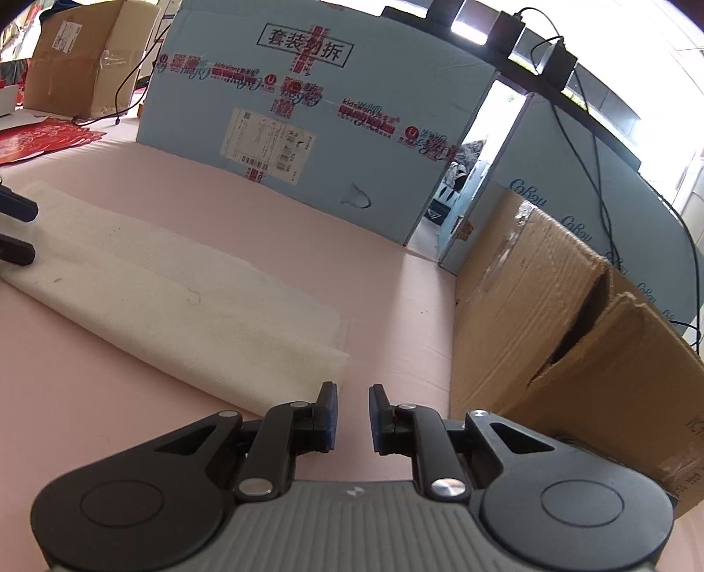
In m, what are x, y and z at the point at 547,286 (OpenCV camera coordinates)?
(0.103, -0.014, 0.154)

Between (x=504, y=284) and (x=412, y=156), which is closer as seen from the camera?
(x=504, y=284)

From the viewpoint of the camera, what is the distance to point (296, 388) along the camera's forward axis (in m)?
0.155

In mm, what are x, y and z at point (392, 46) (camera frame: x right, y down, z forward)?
(48, -326, 302)

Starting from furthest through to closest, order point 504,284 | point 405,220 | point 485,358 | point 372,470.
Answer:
point 405,220
point 504,284
point 485,358
point 372,470

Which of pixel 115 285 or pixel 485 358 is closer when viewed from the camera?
pixel 115 285

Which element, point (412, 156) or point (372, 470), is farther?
point (412, 156)

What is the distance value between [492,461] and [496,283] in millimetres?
203

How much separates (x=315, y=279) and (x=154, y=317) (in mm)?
151

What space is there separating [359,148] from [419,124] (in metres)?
0.082

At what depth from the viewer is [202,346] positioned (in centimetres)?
15.2

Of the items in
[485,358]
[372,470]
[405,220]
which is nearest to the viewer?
[372,470]

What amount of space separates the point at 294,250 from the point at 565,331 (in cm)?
25.2

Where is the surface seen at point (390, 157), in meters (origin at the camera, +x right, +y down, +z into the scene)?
(0.046, -0.195, 0.378)

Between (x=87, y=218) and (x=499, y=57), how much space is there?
1.624 feet

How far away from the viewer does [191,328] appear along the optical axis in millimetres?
160

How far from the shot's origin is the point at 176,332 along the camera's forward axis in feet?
0.521

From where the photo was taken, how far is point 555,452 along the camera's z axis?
6.2 cm

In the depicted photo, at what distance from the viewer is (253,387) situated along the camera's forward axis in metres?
0.145

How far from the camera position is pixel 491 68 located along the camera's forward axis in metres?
0.292

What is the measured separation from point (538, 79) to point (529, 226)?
0.271 m

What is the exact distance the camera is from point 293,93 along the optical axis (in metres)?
0.352

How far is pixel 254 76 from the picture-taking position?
34.2 cm
